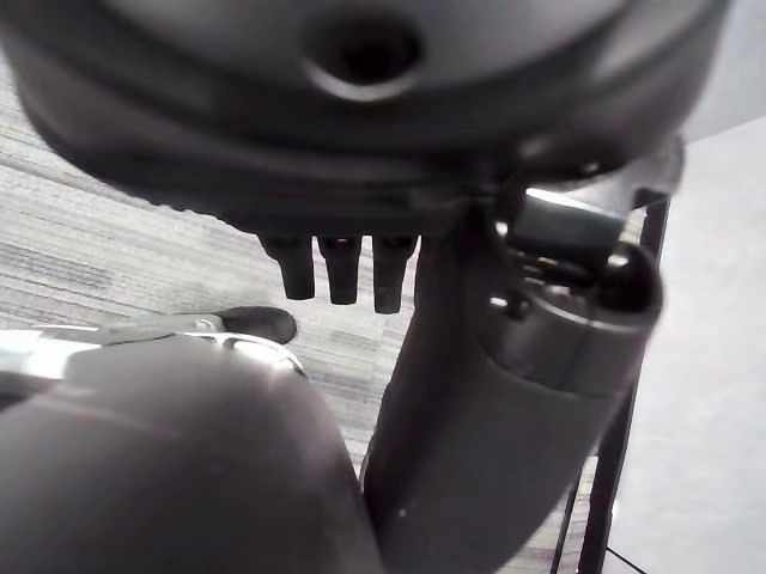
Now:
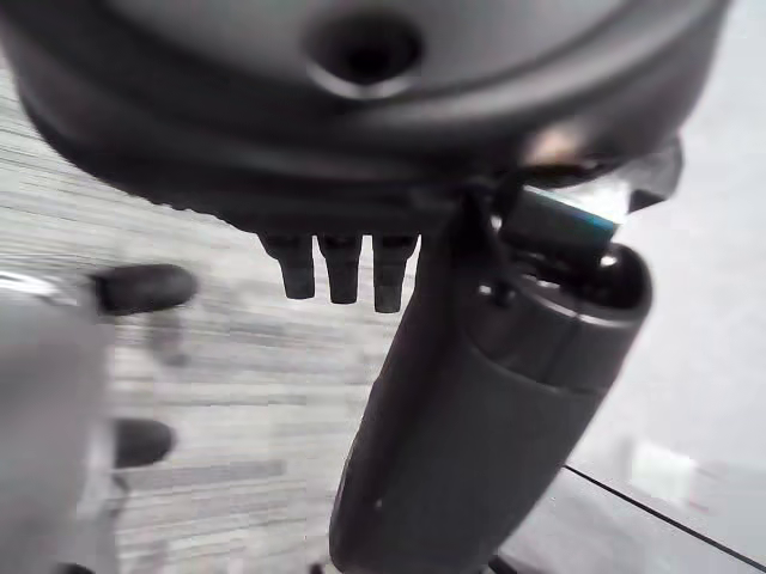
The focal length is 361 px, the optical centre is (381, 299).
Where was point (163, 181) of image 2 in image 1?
on the gripper
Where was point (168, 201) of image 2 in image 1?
on the gripper
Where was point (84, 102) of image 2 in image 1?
on the gripper
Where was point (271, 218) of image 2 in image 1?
on the gripper
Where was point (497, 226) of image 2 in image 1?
on the gripper
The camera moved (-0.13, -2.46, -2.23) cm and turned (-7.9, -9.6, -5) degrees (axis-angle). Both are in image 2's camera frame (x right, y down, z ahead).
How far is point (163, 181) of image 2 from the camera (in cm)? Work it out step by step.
Same point in image 1: it moves with the camera, so can't triangulate
Depth ≈ 5.0 cm
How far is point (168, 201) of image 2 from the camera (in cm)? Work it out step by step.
Same point in image 1: it moves with the camera, so can't triangulate
Depth ≈ 5.0 cm
